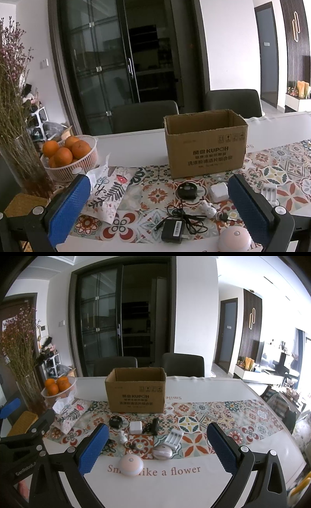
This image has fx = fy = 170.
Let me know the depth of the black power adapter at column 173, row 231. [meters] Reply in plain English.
About 0.293m.
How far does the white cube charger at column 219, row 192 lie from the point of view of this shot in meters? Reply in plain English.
Roughly 0.373m.
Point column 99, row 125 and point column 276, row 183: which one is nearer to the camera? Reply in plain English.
It's point column 276, row 183.
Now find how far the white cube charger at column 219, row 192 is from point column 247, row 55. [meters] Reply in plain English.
I'd say 1.554m.
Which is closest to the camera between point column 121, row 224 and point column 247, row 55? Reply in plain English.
Point column 121, row 224, it seems.
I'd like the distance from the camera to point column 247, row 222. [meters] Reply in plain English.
Maybe 0.072m.
